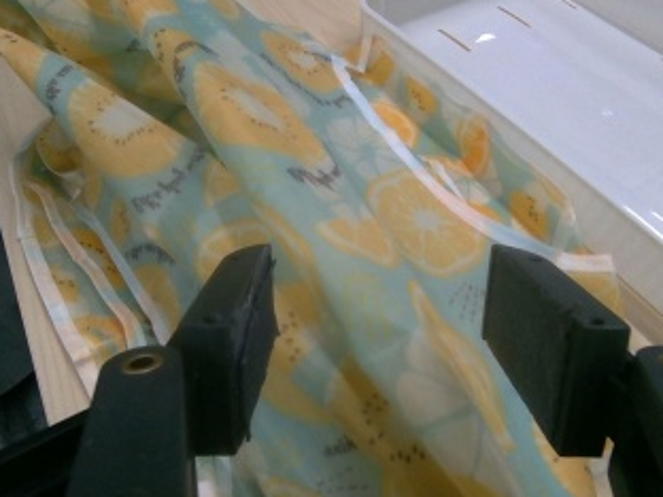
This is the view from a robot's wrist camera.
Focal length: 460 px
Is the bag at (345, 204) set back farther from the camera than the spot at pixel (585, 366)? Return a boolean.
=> true
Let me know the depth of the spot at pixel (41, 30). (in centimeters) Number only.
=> 20.2
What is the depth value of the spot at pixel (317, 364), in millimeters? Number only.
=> 139
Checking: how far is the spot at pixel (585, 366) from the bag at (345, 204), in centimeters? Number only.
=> 9.2
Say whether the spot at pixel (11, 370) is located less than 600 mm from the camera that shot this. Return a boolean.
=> true
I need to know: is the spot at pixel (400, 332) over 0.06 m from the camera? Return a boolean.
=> true
